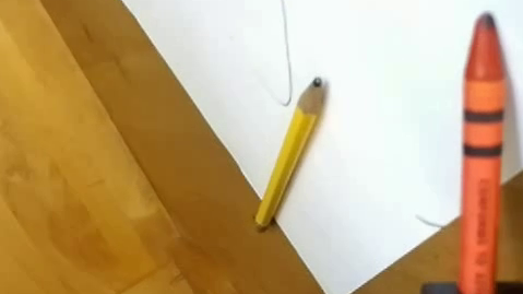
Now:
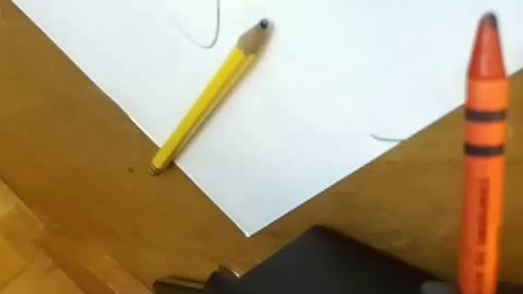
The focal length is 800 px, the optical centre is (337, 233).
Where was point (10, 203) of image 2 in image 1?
[152, 207]
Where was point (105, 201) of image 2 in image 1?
[229, 235]
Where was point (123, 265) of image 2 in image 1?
out of view
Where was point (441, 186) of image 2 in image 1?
out of view
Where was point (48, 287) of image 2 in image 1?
out of view
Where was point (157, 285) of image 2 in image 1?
out of view
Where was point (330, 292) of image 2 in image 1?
out of view
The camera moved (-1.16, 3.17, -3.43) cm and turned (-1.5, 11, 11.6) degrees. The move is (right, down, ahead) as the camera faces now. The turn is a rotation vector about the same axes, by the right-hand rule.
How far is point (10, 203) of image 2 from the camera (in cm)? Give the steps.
Same point in image 1: (152, 207)
Lens distortion: small
With the camera's turn undone = (152, 207) rotated by (1.5, -11, -11.6) degrees = (-22, 240)
Parallax in y = 240 - 203 = 37 px
Pixels from centre = 240 - 233 = 7 px
Depth = (focal length * move down - pixels from centre * move ahead) / parallax = (800 * 3.17 - 7 * (-3.43)) / 37 = (2536 - (-24.01)) / 37 = 2560.01 / 37 = 69.2 cm
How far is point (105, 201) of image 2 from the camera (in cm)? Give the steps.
Same point in image 1: (229, 235)
Lens distortion: small
With the camera's turn undone = (229, 235) rotated by (1.5, -11, -11.6) degrees = (68, 252)
Parallax in y = 252 - 201 = 51 px
Pixels from centre = 252 - 233 = 19 px
Depth = (focal length * move down - pixels from centre * move ahead) / parallax = (800 * 3.17 - 19 * (-3.43)) / 51 = (2536 - (-65.17)) / 51 = 2601.17 / 51 = 51.0 cm
